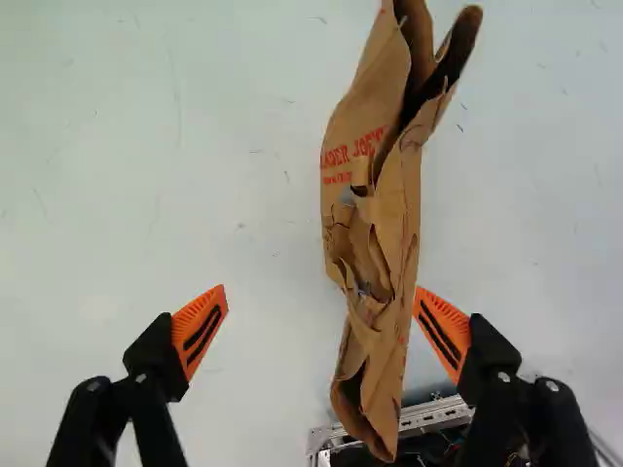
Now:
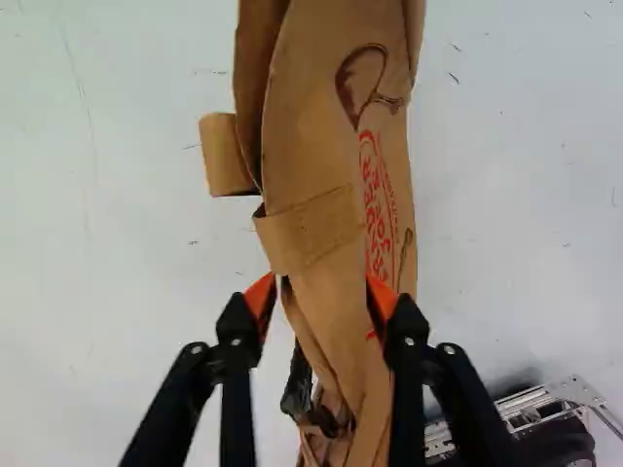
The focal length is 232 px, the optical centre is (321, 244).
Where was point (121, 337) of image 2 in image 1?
[163, 299]
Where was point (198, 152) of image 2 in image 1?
[261, 157]
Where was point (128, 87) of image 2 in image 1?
[217, 101]
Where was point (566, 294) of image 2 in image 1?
[535, 304]
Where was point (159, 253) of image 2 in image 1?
[213, 231]
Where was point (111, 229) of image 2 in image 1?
[178, 207]
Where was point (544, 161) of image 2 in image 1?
[524, 196]
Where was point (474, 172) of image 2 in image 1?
[470, 199]
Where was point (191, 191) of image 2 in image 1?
[250, 185]
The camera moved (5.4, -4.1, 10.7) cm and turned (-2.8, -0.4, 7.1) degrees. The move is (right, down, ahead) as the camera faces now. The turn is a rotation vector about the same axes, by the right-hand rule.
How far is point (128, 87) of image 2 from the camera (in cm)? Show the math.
Match in image 1: (217, 101)
Lens distortion: too large to triangulate
Depth by eye ≈ 34.8 cm
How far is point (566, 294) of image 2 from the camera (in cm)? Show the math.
Match in image 1: (535, 304)
Lens distortion: small
Corrected for the turn = (535, 304) rotated by (2.8, 0.4, -7.1) degrees = (541, 266)
Parallax in y = 266 - 294 = -28 px
Pixels from centre = 266 - 244 = 22 px
Depth = (focal length * move down - pixels from centre * move ahead) / parallax = (232 * (-4.1) - 22 * 10.7) / (-28) = (-951.2 - 235.4) / (-28) = -1186.6 / (-28) = 42.4 cm
